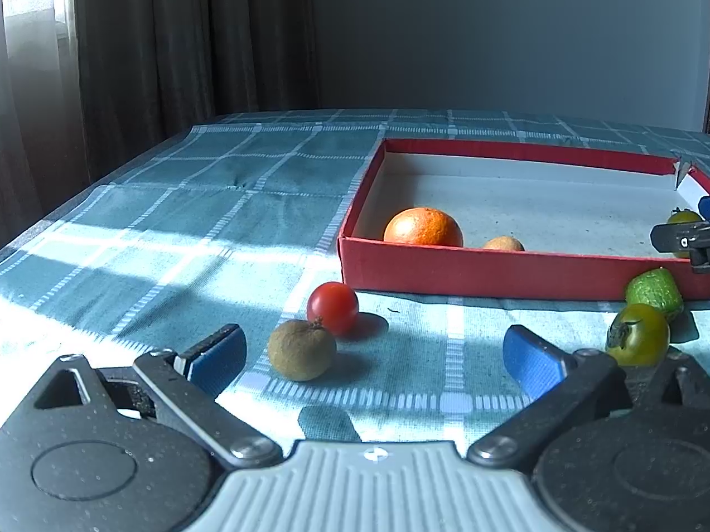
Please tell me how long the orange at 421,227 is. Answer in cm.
3.9 cm

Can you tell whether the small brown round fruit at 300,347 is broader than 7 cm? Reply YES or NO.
NO

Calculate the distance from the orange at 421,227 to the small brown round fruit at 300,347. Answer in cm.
9.3 cm

